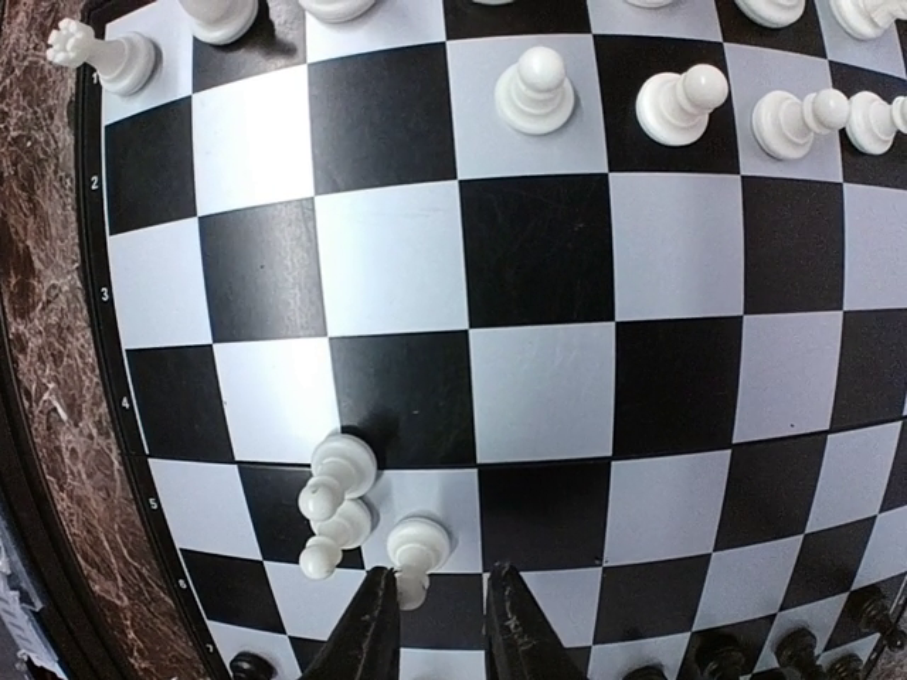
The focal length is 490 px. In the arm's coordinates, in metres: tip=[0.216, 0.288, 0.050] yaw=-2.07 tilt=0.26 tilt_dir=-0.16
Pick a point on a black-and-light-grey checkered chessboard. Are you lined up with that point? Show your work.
Black-and-light-grey checkered chessboard: pixel (612, 350)
Where the gripper would land: (448, 544)
Gap right in the image: about 0.035 m
Gap up in the image: about 0.048 m
Image right, in the arm's axes = (cos(yaw), sin(yaw)) = (cos(-2.07), sin(-2.07)) = (-0.479, -0.878)
Image up, in the arm's axes = (-sin(yaw), cos(yaw)) = (0.878, -0.479)
Move = gap right * image right + gap up * image up = 0.035 * (-0.479, -0.878) + 0.048 * (0.878, -0.479) = (0.025, -0.054) m
Goal = tip + move = (0.216, 0.288) + (0.025, -0.054) = (0.241, 0.234) m
Length of the move = sqrt(0.025^2 + (-0.054)^2) = 0.060 m
Lined up (within 0.02 m)? 0.060 >= 0.02, so no
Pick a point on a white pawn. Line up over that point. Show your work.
White pawn: pixel (675, 102)
Where the gripper would land: (448, 544)
Gap right in the image: about 0.045 m
Gap up in the image: about 0.099 m
Image right, in the arm's axes = (cos(yaw), sin(yaw)) = (cos(-2.07), sin(-2.07)) = (-0.479, -0.878)
Image up, in the arm's axes = (-sin(yaw), cos(yaw)) = (0.878, -0.479)
Move = gap right * image right + gap up * image up = 0.045 * (-0.479, -0.878) + 0.099 * (0.878, -0.479) = (0.065, -0.087) m
Goal = tip + move = (0.216, 0.288) + (0.065, -0.087) = (0.281, 0.201) m
Length of the move = sqrt(0.065^2 + (-0.087)^2) = 0.109 m
Lined up to begin with (within 0.02 m)? 0.109 >= 0.02, so no
